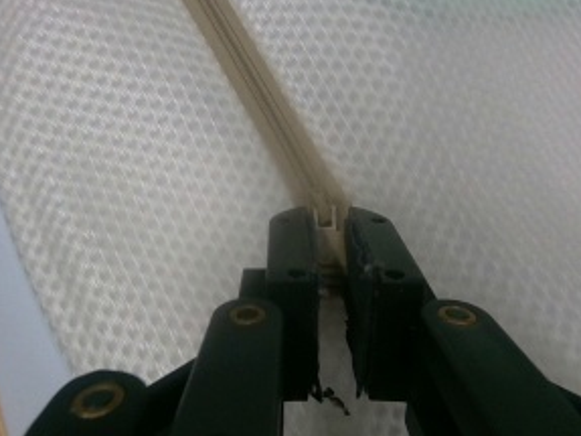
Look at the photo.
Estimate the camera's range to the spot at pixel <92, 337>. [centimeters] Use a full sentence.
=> From the viewpoint of this photo, the spot at pixel <92, 337> is 11.0 centimeters away.
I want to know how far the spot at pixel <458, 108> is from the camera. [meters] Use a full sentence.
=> The z-distance from the camera to the spot at pixel <458, 108> is 0.138 meters.
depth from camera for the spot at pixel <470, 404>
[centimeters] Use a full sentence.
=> Measured from the camera, the spot at pixel <470, 404> is 5.4 centimeters away.
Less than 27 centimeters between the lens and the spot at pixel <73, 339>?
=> Yes
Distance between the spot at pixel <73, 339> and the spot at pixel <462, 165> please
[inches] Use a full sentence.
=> distance from the spot at pixel <73, 339> to the spot at pixel <462, 165> is roughly 4.7 inches
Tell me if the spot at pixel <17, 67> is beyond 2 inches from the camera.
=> Yes
